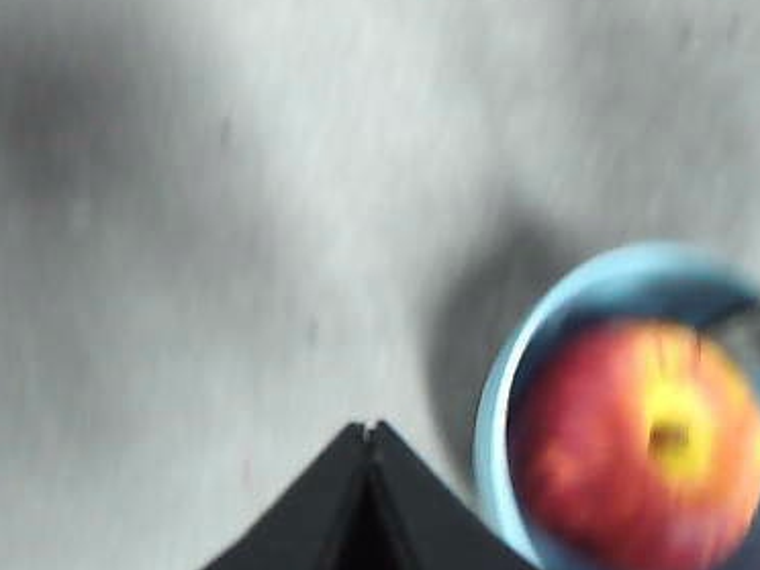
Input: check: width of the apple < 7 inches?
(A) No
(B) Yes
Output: B
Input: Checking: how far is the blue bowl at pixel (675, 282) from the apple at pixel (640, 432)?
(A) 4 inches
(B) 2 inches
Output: B
